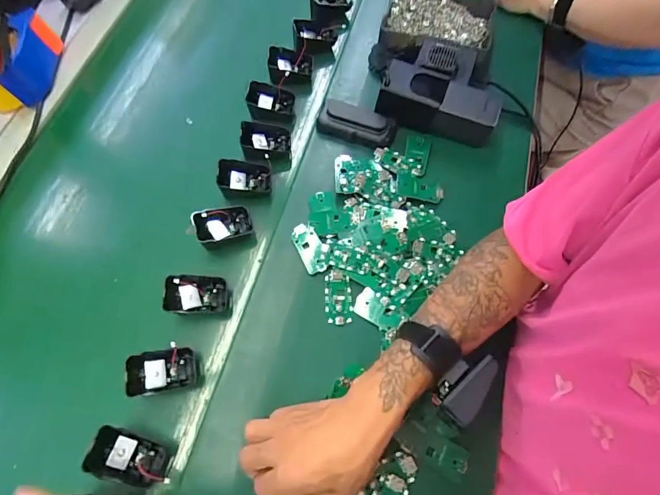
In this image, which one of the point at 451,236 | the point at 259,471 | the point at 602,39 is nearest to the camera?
the point at 259,471

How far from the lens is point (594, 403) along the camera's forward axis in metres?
0.264

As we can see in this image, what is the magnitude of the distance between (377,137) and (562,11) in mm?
363

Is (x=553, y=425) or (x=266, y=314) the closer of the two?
(x=553, y=425)

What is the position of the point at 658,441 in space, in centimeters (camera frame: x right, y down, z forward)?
(17.3, 10.2, 21.5)

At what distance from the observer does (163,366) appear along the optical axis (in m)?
0.417

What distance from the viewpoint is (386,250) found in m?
0.467

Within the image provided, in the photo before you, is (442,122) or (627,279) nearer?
(627,279)

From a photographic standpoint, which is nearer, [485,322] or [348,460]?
[348,460]

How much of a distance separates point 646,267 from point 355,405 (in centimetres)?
23.1

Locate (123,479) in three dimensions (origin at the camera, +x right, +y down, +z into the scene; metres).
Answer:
(-0.204, 0.228, 0.374)

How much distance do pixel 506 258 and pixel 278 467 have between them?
275 mm

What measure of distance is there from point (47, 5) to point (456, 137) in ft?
2.529

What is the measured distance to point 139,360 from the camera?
0.403m

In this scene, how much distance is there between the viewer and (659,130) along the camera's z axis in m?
0.263

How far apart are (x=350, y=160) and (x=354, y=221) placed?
0.321ft

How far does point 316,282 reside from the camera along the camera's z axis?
18.29 inches

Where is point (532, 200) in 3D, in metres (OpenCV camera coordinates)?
(0.181, -0.042, 0.362)

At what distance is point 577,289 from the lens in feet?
0.982

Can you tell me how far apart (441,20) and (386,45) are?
0.333 ft

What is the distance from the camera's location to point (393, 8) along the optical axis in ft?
2.006

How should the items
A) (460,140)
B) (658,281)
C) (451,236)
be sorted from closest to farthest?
(658,281)
(451,236)
(460,140)

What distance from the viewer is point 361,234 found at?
47.4 cm
